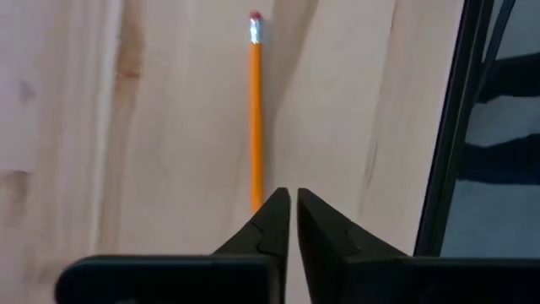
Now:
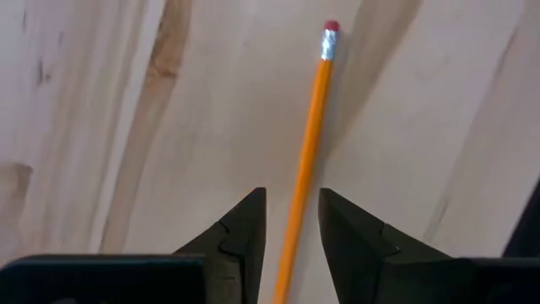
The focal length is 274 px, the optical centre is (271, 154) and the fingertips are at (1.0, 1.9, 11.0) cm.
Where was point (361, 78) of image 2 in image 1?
[287, 54]
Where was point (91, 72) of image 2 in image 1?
[68, 83]
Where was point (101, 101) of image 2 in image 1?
[81, 107]
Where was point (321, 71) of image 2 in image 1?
[254, 53]
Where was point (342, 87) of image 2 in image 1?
[273, 64]
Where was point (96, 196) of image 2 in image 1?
[89, 190]
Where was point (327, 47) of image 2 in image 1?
[255, 32]
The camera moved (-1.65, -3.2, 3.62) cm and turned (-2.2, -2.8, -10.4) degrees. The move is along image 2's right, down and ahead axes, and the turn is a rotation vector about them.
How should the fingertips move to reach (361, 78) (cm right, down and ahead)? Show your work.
Same point in image 1: (287, 54)
Lens distortion: small
With the camera's turn undone = (287, 54) rotated by (2.2, 2.8, 10.4) degrees = (320, 47)
Shift in x = 320 - 361 = -41 px
Pixels from centre = 320 - 271 = 49 px
Depth = (focal length * move right - pixels from centre * move ahead) / shift = (274 * (-1.65) - 49 * 3.62) / (-41) = (-452.1 - 177.38) / (-41) = -629.48 / (-41) = 15.4 cm
Right of the camera = (x - centre x) * depth / focal length = (361 - 271) * 15.4 / 274 = 5.1 cm
Down from the camera = (y - centre y) * depth / focal length = (78 - 154) * 15.4 / 274 = -4.3 cm
Offset = (right, down, depth) - fingertips = (5.1, -4.3, 15.4) - (1.0, 1.9, 11.0) = (4.1, -6.2, 4.4) cm
Between the fingers? no
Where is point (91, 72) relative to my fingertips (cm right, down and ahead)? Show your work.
Same point in image 1: (68, 83)
Lens distortion: small
With the camera's turn undone = (68, 83) rotated by (2.2, 2.8, 10.4) degrees = (102, 40)
Shift in y = 40 - 72 = -32 px
Pixels from centre = 40 - 154 = -114 px
Depth = (focal length * move down - pixels from centre * move ahead) / shift = (274 * (-3.2) - (-114) * 3.62) / (-32) = (-876.8 - (-412.68)) / (-32) = -464.12 / (-32) = 14.5 cm
Right of the camera: about -9.7 cm
Down from the camera: about -4.4 cm
Offset = (right, down, depth) - fingertips = (-9.7, -4.4, 14.5) - (1.0, 1.9, 11.0) = (-10.7, -6.3, 3.5) cm
Between the fingers? no
